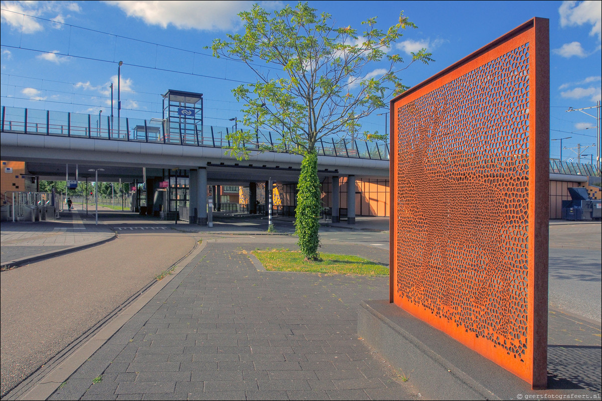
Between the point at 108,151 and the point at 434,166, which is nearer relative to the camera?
the point at 434,166

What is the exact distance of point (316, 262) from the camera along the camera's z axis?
34.0 feet

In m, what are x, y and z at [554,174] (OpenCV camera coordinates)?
(26.37, -2.68, 43.16)

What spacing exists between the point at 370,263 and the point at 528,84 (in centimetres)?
833

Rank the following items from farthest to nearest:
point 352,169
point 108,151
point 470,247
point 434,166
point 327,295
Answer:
point 352,169, point 108,151, point 327,295, point 434,166, point 470,247

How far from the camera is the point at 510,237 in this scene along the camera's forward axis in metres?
2.69

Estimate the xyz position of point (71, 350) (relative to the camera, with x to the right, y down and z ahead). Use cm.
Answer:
(-227, 149, 412)

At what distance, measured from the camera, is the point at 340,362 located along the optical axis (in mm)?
3732

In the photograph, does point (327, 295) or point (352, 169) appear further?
point (352, 169)

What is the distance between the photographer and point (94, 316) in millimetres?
5434

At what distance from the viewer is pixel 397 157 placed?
14.9ft

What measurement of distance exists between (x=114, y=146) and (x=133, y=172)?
14544 mm

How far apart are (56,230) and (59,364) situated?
19.9 m

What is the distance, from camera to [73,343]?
4.37 m

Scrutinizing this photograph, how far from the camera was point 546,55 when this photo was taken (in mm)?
2475

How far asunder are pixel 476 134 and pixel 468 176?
1.05 feet

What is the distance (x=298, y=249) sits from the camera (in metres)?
14.1

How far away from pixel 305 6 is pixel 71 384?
9.97 meters

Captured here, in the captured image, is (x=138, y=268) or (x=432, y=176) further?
(x=138, y=268)

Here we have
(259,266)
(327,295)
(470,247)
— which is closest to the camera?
(470,247)

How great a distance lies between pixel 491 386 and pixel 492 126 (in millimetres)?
1707

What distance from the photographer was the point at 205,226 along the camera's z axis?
2838 centimetres

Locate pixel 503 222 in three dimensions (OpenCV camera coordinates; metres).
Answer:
(1.35, 0.15, 2.76)
